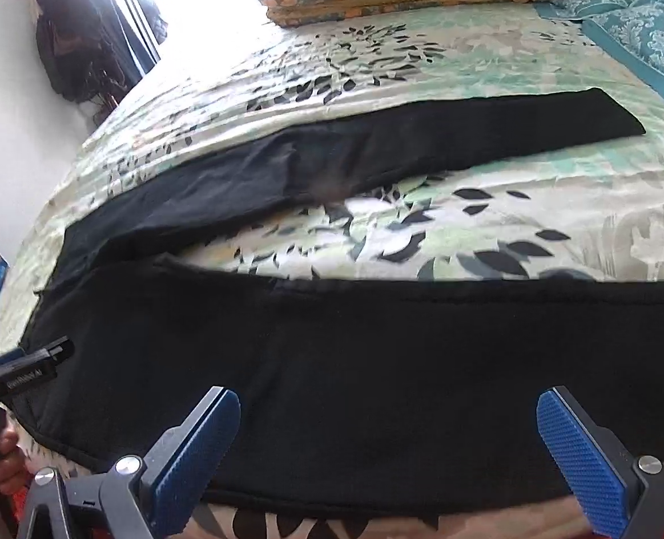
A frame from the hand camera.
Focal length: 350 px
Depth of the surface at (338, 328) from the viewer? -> Roughly 25 cm
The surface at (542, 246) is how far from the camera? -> Roughly 25 cm
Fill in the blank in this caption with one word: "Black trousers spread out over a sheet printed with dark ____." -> leaves
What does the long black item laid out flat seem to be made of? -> Woven or knit fabric
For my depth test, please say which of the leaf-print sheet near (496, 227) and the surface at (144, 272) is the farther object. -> The surface at (144, 272)
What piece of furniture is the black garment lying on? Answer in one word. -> Bed
